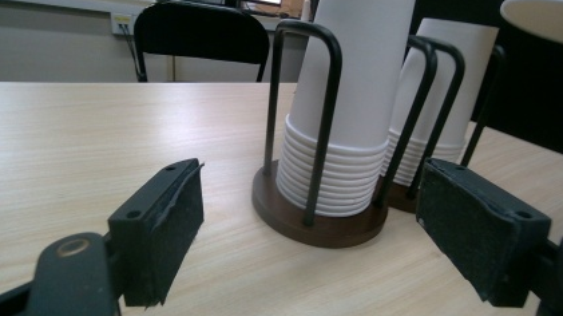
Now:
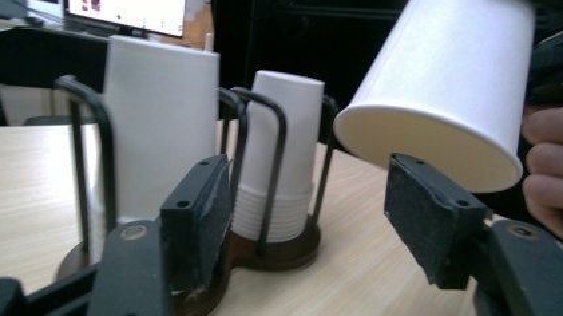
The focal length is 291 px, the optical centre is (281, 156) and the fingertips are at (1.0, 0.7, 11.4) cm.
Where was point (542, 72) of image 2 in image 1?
out of view
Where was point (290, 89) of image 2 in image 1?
[464, 35]
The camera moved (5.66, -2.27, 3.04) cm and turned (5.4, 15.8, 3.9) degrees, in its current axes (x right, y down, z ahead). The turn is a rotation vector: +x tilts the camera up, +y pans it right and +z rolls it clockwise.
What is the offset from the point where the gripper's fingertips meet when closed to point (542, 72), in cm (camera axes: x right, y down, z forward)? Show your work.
Match in image 1: out of view, so can't triangulate
Depth by eye ≈ 16.2 cm
Right of the camera ≈ 14.7 cm
Down from the camera ≈ -4.7 cm
Offset = (right, down, depth) - fingertips = (14.7, -4.7, 16.2) - (1.0, 0.7, 11.4) = (13.7, -5.4, 4.8) cm
Between the fingers? no
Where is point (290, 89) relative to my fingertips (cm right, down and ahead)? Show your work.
Match in image 1: (464, 35)
Lens distortion: small
Corrected for the turn = (464, 35) rotated by (-5.4, -15.8, -3.9) degrees = (356, 70)
Disparity in x = 356 - 290 = 66 px
Pixels from centre = 356 - 281 = 75 px
Depth = (focal length * move right - pixels from centre * move ahead) / disparity = (291 * 5.66 - 75 * 3.04) / 66 = (1647.06 - 228) / 66 = 1419.06 / 66 = 21.5 cm
Right of the camera = (x - centre x) * depth / focal length = (290 - 281) * 21.5 / 291 = 0.7 cm
Down from the camera = (y - centre y) * depth / focal length = (89 - 156) * 21.5 / 291 = -5.0 cm
Offset = (right, down, depth) - fingertips = (0.7, -5.0, 21.5) - (1.0, 0.7, 11.4) = (-0.3, -5.7, 10.1) cm
Between the fingers? no
